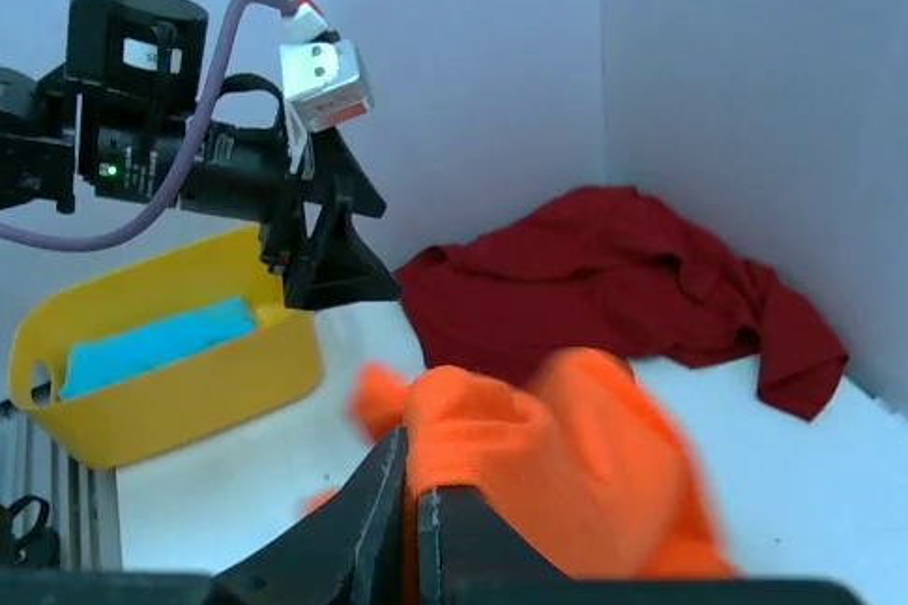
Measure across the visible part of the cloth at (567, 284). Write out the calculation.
Actual size ~ 48.4 cm
Edges: (406, 265), (819, 315)
Size in pixels = sqrt((819 - 406)**2 + (315 - 265)**2) = 416 px
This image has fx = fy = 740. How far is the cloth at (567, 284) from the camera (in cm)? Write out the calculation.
Depth = focal length * actual size / size in pixels = 740 * 48.4 / 416 = 86.1 cm
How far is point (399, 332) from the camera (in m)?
0.861
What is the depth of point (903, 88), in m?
0.535
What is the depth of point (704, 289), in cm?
77.2
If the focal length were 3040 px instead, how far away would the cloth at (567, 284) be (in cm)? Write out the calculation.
Depth = focal length * actual size / size in pixels = 3040 * 48.4 / 416 = 353.7 cm
